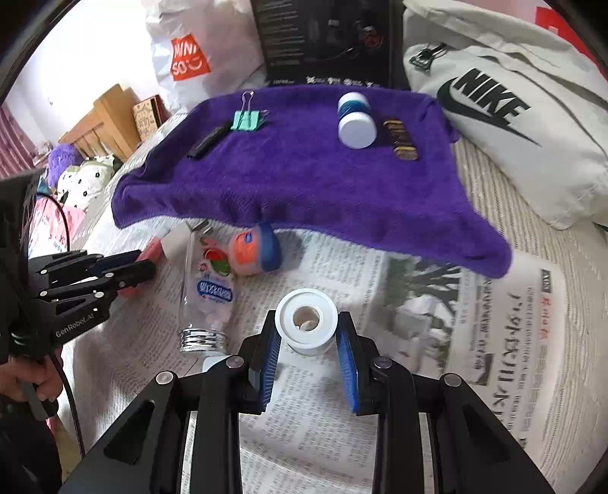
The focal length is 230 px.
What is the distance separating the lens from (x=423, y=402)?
0.207 feet

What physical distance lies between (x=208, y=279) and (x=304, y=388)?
0.09m

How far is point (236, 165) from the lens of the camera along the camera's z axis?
226 mm

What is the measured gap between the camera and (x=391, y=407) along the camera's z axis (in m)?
0.06

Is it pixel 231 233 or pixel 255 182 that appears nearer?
pixel 231 233

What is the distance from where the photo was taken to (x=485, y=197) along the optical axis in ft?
0.58

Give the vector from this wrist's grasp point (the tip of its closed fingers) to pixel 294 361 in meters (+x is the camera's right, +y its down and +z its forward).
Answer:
(-0.010, 0.027, 0.005)

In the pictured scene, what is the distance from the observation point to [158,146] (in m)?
0.23

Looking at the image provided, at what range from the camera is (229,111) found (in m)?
0.28

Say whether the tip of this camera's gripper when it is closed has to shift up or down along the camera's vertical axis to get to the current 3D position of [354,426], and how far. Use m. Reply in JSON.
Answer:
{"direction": "down", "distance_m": 0.060}

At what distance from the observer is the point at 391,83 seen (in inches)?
10.56

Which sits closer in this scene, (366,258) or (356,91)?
(366,258)

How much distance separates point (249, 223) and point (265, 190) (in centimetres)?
3.8

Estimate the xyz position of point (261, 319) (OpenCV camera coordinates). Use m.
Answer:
(-0.031, 0.040, 0.149)

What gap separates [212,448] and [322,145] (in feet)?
0.82

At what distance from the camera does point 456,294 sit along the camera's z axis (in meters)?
0.14

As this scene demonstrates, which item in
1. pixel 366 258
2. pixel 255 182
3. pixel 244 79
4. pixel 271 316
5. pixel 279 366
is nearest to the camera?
pixel 271 316

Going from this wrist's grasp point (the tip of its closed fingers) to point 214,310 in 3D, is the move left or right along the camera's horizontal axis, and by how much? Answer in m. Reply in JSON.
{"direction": "left", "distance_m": 0.058}

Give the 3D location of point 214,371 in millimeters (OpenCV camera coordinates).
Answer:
(-33, 40, 71)

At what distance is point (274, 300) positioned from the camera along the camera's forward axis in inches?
6.11

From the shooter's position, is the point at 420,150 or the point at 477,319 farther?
the point at 420,150

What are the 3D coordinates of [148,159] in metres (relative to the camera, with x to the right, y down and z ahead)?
(-0.198, -0.122, 0.219)

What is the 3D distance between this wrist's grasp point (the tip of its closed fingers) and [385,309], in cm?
5.0

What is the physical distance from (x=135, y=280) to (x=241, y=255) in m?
0.10

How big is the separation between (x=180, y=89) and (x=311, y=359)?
46.1cm

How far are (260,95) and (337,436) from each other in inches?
14.93

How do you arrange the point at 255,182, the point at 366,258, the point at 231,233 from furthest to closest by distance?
the point at 255,182
the point at 231,233
the point at 366,258
